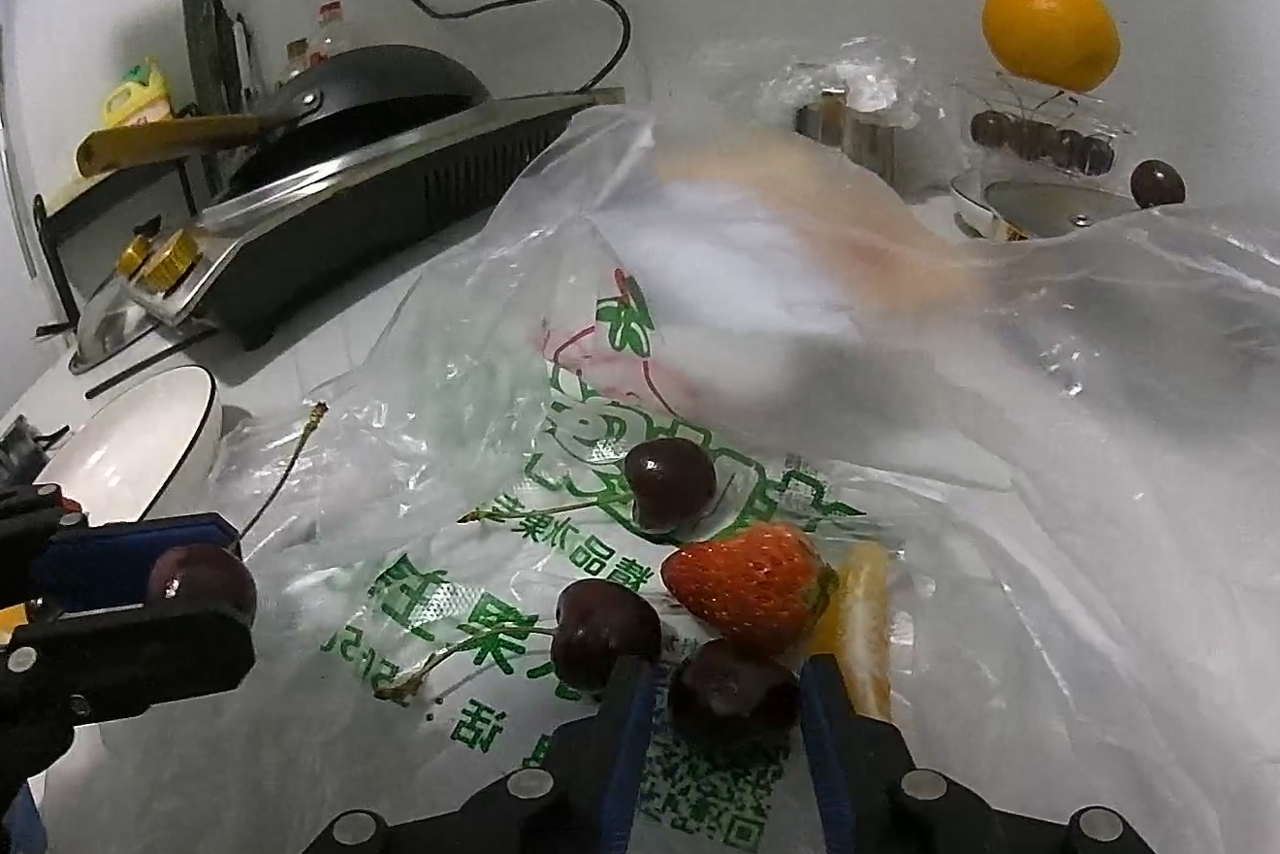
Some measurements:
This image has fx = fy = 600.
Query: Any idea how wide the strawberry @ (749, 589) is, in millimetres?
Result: 31
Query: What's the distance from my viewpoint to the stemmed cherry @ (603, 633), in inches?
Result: 5.3
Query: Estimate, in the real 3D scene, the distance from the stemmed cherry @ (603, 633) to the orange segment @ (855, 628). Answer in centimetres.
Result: 5.7
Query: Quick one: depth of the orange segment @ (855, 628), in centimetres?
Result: 12.7
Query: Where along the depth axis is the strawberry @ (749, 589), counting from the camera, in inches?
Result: 5.3
